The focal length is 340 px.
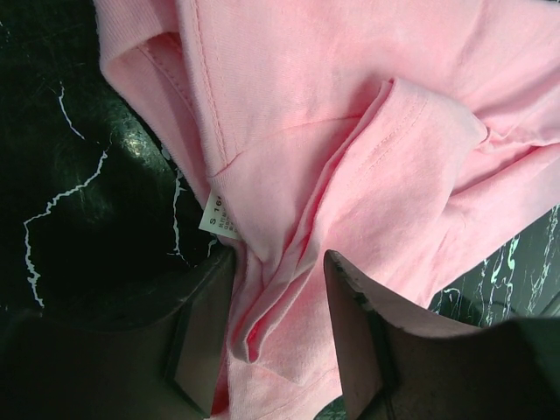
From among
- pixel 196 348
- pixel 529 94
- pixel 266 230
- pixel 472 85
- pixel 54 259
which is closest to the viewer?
pixel 196 348

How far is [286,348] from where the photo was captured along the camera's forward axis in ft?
0.529

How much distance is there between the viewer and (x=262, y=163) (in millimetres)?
136

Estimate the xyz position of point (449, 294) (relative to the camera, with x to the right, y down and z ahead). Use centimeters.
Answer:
(15.5, 7.5, 31.3)

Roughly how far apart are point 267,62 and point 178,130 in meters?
0.042

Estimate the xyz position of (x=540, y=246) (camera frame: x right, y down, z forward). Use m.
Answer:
(0.353, 0.045, 0.460)

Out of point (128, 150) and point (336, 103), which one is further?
point (336, 103)

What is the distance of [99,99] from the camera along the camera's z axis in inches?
4.25

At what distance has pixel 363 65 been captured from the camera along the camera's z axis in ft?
0.521

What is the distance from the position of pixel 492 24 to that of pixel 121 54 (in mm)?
221

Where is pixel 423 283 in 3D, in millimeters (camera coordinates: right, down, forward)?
(106, 52, 252)

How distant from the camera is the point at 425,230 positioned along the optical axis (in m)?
0.194

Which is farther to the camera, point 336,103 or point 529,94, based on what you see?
point 529,94

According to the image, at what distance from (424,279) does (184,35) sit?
0.733 ft

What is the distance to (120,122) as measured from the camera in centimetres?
11.3

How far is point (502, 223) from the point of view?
31.5 centimetres

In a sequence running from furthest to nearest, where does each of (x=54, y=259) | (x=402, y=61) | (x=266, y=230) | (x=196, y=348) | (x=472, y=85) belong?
(x=472, y=85)
(x=402, y=61)
(x=266, y=230)
(x=54, y=259)
(x=196, y=348)

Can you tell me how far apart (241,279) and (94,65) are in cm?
9.7

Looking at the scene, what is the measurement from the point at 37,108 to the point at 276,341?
130 mm

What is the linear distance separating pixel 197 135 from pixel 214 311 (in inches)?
2.42

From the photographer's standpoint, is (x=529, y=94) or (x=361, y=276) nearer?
(x=361, y=276)

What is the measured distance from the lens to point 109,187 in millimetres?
117

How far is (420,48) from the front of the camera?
180 millimetres
